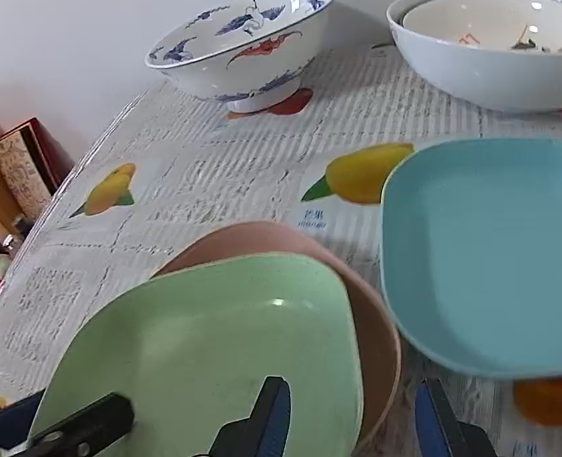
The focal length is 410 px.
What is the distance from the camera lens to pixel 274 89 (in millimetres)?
355

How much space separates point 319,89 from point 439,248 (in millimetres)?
224

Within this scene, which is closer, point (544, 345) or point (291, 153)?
point (544, 345)

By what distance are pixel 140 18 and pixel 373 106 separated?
1.199 ft

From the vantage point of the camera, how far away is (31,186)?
71.2 centimetres

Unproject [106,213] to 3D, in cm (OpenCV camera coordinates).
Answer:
(-15.4, -1.7, 34.0)

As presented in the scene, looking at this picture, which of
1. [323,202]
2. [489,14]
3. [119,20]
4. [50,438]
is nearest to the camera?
[50,438]

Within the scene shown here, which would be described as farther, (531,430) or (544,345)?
(544,345)

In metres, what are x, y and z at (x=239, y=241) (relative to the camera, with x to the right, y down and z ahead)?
(-0.022, 0.006, 0.214)

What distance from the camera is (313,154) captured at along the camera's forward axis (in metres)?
0.29

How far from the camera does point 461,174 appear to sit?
21.7 centimetres

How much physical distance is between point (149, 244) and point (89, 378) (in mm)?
122

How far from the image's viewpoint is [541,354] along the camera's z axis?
146mm

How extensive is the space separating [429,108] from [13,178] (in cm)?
79.6

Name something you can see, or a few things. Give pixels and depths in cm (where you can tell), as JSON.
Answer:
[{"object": "pink plate", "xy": [291, 246]}, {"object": "blue plate", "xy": [531, 252], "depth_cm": 18.1}, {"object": "green plate", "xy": [212, 366], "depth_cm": 18.2}]

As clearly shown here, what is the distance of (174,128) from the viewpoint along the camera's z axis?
40.5 centimetres

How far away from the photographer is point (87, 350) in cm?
18.4

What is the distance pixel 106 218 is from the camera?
33.3 cm
